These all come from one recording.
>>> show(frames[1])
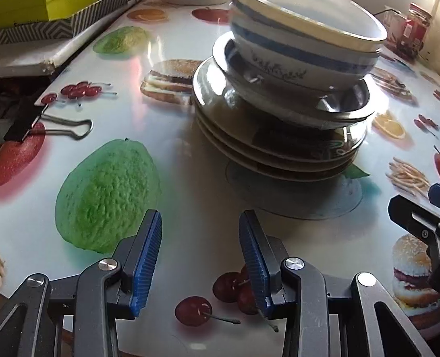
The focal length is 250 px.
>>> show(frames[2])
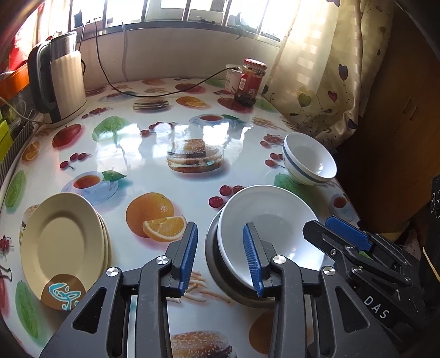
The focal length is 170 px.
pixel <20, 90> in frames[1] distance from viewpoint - 490 mm
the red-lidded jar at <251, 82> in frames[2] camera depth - 389 mm
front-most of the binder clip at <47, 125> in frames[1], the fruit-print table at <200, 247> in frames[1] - The fruit-print table
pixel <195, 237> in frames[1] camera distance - 145 mm
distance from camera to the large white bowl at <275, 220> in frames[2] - 167 mm
